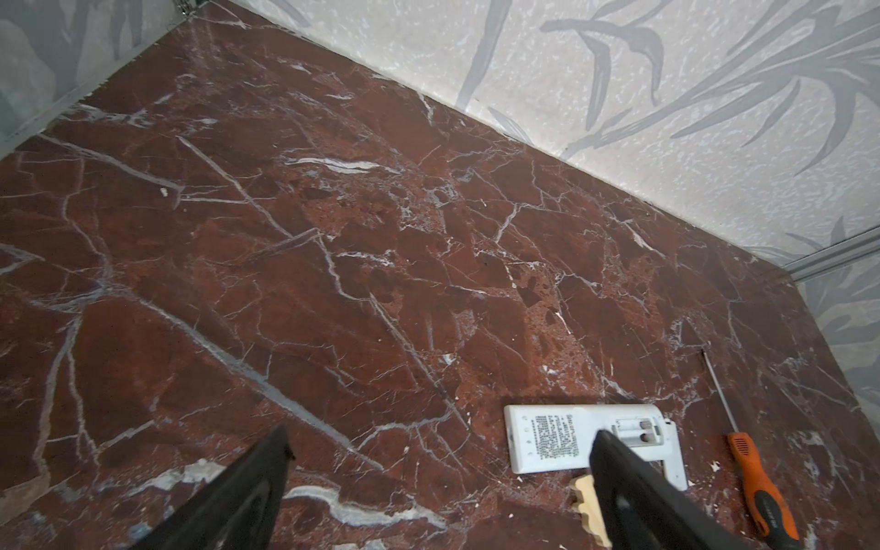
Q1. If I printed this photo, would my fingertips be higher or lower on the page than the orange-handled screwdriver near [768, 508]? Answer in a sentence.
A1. The fingertips are higher in the photo.

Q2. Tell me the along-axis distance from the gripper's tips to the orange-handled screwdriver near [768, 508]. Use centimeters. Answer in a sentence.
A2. Moving straight along its axis, the tool tip reaches the level of the orange-handled screwdriver near [768, 508] after 12 centimeters.

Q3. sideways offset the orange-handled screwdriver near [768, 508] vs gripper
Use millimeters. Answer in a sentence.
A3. The side offset from the fingertips to the orange-handled screwdriver near [768, 508] works out to 341 millimeters to the right.

